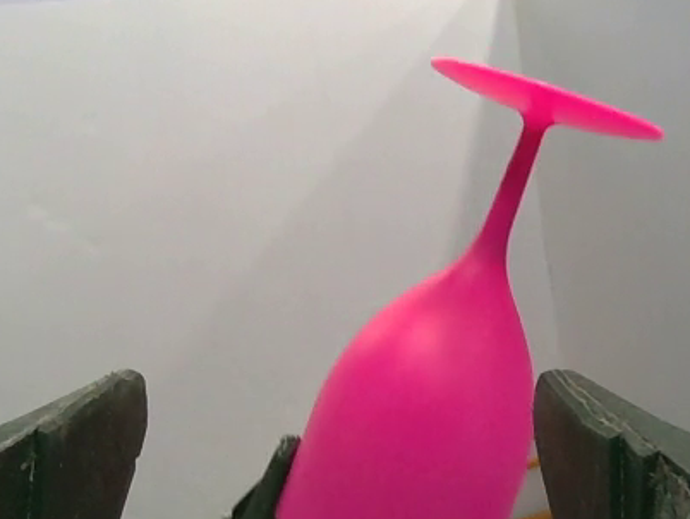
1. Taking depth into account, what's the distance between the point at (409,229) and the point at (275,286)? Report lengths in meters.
That's roughly 0.199 meters.
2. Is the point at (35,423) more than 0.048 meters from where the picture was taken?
yep
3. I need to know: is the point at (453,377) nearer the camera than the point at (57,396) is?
yep
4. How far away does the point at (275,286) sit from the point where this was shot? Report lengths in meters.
Approximately 0.868 meters.
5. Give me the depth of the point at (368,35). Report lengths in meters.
About 0.893 meters from the camera.
